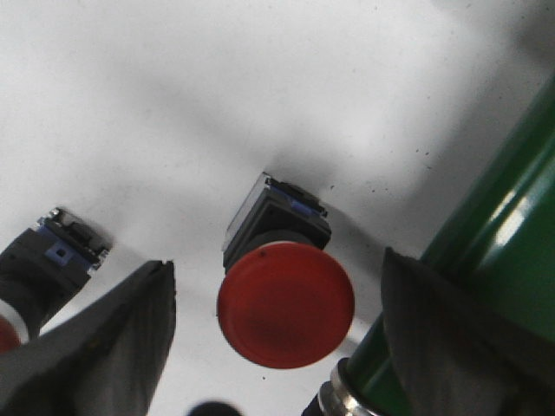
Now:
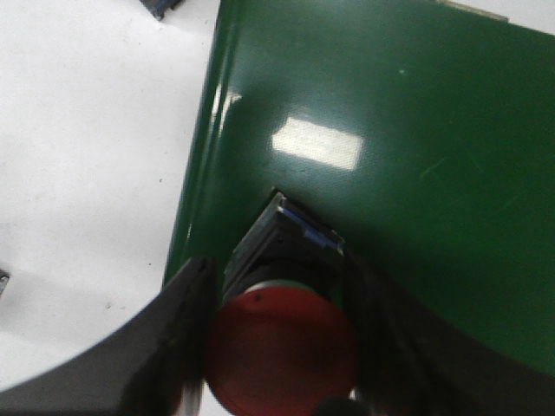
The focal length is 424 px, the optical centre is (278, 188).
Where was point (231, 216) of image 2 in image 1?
[507, 305]
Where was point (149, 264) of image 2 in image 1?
hidden
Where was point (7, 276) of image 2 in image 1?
[107, 250]
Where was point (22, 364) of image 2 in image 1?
hidden
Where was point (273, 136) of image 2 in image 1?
out of view
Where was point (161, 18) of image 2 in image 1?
out of view
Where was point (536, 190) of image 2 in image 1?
out of view
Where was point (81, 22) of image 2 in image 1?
out of view
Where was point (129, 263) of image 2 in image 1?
hidden
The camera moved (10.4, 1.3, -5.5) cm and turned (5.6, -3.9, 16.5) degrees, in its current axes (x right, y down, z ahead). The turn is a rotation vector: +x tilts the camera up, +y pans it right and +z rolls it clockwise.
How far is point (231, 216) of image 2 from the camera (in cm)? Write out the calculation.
Match in image 1: (507, 305)
Lens distortion: small
With the camera's turn undone = (507, 305) rotated by (-5.6, 3.9, -16.5) degrees = (584, 276)
Disparity in x = 584 − 231 = 353 px
Pixels from centre = 584 − 278 = 306 px
Depth = (focal length × move right − pixels from centre × move ahead) ÷ disparity = (424 × 10.4 − 306 × (-5.5)) ÷ 353 = (4409.6 − (-1683)) ÷ 353 = 6092.6 ÷ 353 = 17.3 cm
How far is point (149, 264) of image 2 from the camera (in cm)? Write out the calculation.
Match in image 1: hidden, so can't triangulate
Depth ≈ 24.6 cm
